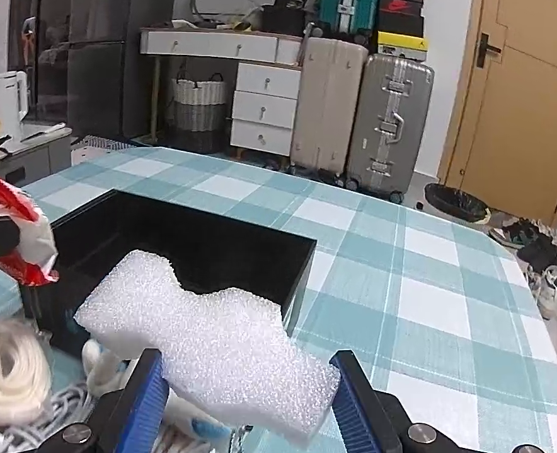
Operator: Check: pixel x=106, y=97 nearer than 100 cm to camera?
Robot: no
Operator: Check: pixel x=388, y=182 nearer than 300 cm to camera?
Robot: yes
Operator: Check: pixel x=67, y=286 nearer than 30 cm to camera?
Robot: yes
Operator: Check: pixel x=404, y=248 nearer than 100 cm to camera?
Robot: yes
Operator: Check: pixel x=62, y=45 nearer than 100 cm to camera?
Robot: no
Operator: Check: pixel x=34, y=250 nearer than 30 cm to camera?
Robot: yes
